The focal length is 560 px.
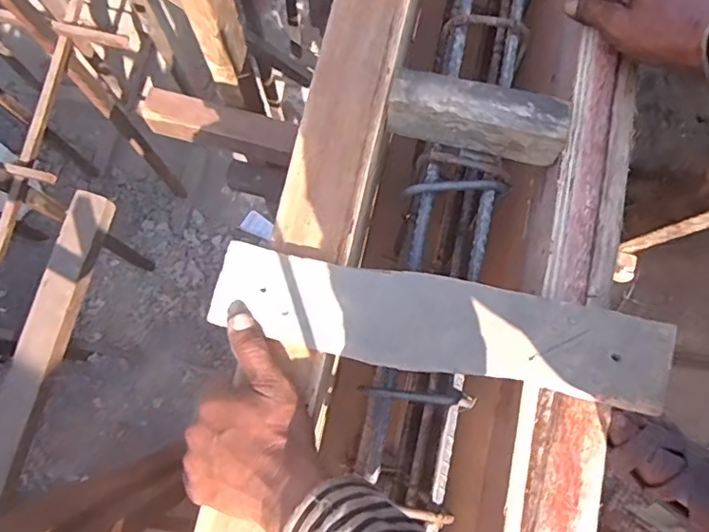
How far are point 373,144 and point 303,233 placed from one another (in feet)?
0.32

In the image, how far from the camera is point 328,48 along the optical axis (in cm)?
48.6

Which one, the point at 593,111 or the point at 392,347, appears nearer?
the point at 392,347

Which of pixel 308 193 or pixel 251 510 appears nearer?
pixel 251 510

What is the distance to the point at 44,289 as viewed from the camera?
5.698 ft

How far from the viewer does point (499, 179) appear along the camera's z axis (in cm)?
49.3

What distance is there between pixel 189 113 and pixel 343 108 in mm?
510

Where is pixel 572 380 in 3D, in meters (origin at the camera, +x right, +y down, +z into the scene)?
(0.163, 0.085, 0.414)

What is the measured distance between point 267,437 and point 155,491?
0.47 meters

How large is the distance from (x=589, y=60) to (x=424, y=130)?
15.1 cm

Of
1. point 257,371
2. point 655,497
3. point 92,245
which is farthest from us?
point 92,245

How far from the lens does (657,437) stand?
1.914 ft

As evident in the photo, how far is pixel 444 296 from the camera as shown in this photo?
425 mm

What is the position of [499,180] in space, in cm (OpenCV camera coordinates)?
(12.9, -7.5, 49.3)

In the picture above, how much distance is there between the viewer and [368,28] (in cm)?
48.9

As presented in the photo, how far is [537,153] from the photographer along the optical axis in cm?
47.8

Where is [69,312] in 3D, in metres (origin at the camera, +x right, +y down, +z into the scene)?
(-0.901, 0.146, 1.759)

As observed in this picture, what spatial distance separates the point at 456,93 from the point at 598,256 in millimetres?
174

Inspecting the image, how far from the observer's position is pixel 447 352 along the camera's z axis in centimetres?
42.0

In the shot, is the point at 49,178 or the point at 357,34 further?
the point at 49,178

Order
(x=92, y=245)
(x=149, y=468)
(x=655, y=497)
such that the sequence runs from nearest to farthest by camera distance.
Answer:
1. (x=655, y=497)
2. (x=149, y=468)
3. (x=92, y=245)

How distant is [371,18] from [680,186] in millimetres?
617

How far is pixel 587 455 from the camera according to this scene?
414 millimetres
